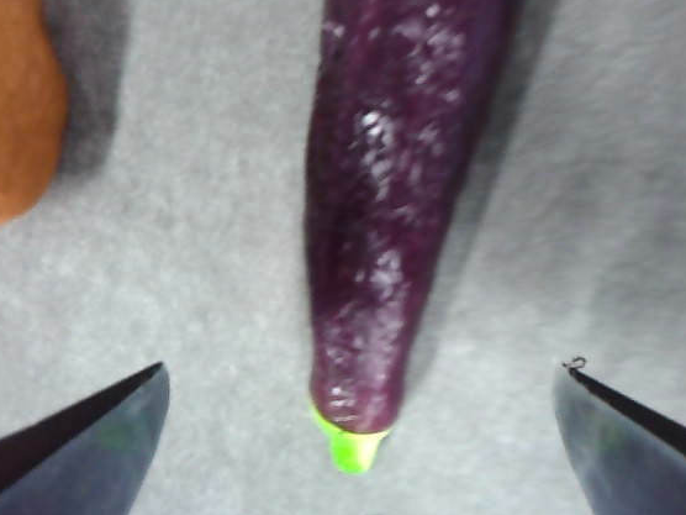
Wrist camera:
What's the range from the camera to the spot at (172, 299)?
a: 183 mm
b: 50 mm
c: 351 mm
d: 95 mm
a
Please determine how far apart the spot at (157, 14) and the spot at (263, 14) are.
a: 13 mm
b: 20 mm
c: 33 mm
c
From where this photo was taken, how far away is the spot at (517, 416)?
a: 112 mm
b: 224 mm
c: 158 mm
c
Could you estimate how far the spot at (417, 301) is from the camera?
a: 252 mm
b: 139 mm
b
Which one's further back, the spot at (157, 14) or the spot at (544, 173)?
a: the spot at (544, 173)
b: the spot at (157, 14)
b
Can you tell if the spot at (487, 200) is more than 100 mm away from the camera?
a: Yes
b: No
a
